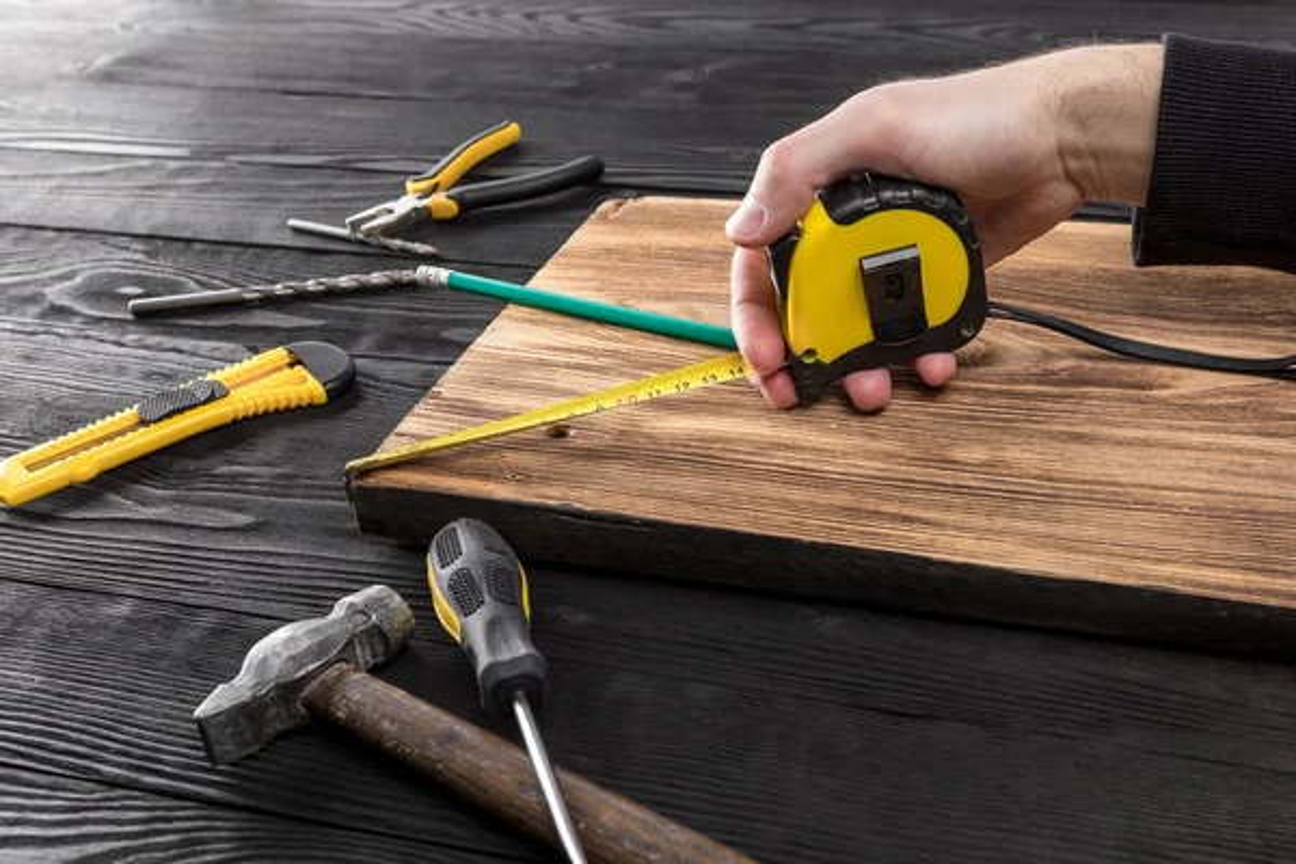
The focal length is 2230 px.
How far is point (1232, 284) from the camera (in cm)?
82.8
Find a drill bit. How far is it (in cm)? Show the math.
Position in the image: (277, 292)
Edge pixels: (128, 307), (430, 281)
Apparent size = √((430 − 128)² + (307 − 281)²) = 303 px
Actual size ≈ 12.2 cm
Depth = focal length × actual size / apparent size = 2230 × 12.2 / 303 = 89.8 cm
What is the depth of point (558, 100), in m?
1.11
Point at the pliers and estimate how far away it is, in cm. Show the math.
Position in the image: (476, 195)
Edge pixels: (346, 221), (599, 158)
Apparent size = √((599 − 346)² + (221 − 158)²) = 261 px
Actual size ≈ 11.3 cm
Depth = focal length × actual size / apparent size = 2230 × 11.3 / 261 = 96.5 cm
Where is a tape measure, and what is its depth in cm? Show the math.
Position in the image: (826, 297)
Edge pixels: (351, 474), (973, 240)
Apparent size = √((973 − 351)² + (474 − 240)²) = 665 px
Actual size ≈ 22.1 cm
Depth = focal length × actual size / apparent size = 2230 × 22.1 / 665 = 74.1 cm
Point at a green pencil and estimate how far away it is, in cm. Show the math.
Position in the image: (582, 307)
Edge pixels: (417, 273), (735, 340)
Apparent size = √((735 − 417)² + (340 − 273)²) = 325 px
Actual size ≈ 12.0 cm
Depth = focal length × actual size / apparent size = 2230 × 12.0 / 325 = 82.3 cm
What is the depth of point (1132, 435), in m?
0.74
